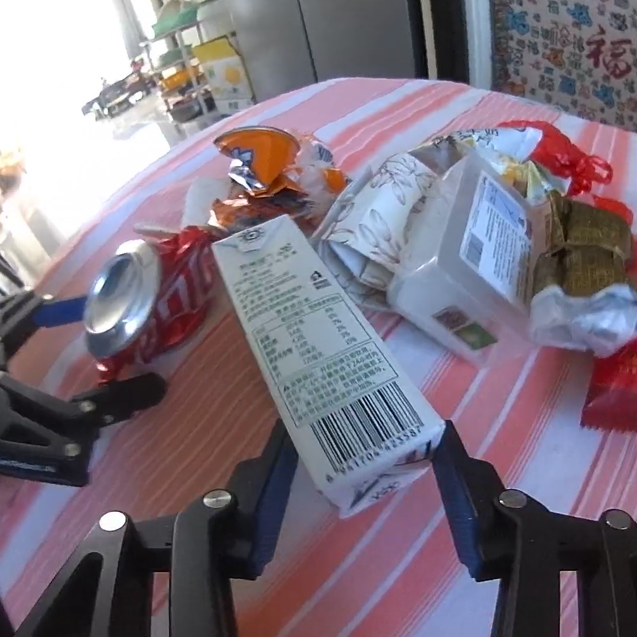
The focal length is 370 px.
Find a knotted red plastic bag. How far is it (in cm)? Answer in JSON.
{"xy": [557, 151], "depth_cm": 19.9}
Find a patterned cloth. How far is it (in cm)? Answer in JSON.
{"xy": [363, 613], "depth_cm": 10.6}
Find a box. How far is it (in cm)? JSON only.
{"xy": [363, 431], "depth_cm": 10.0}
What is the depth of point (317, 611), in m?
0.108
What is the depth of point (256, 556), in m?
0.067
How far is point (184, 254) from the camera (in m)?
0.169
